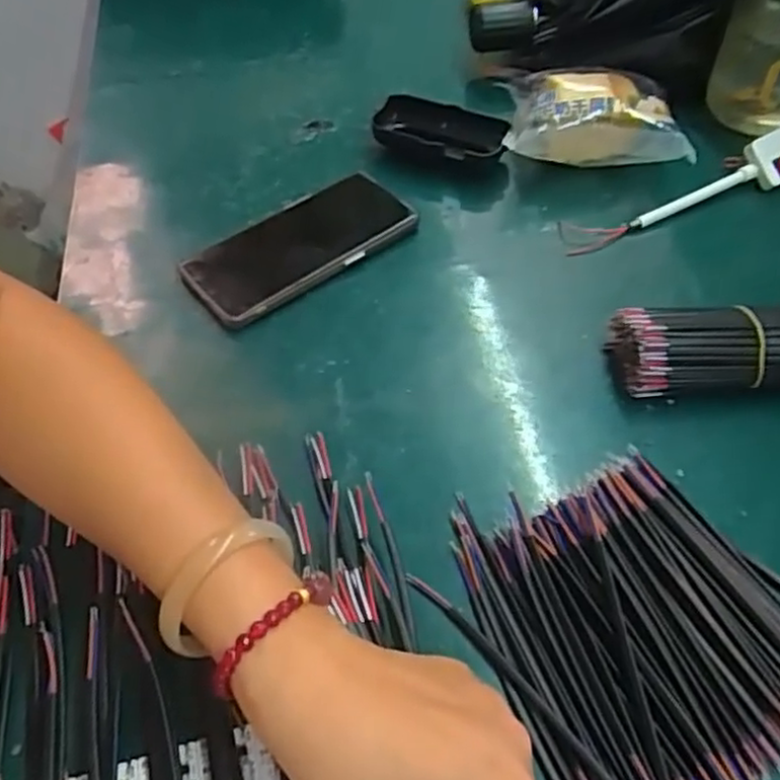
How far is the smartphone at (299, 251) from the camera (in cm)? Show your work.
Edges: (201, 303), (395, 195)
True span parallel to the image plane ~ 15.9 cm
Apparent span = sqrt((395 - 201)**2 + (303 - 195)**2) = 222 px
Focal length ~ 700 px
Distance = focal length * true span / apparent span = 700 * 15.9 / 222 = 50.1 cm
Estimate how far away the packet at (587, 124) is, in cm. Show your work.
Edges: (502, 142), (686, 136)
True span parallel to the image plane ~ 14.0 cm
Apparent span = sqrt((686 - 502)**2 + (142 - 136)**2) = 184 px
Distance = focal length * true span / apparent span = 700 * 14.0 / 184 = 53.3 cm
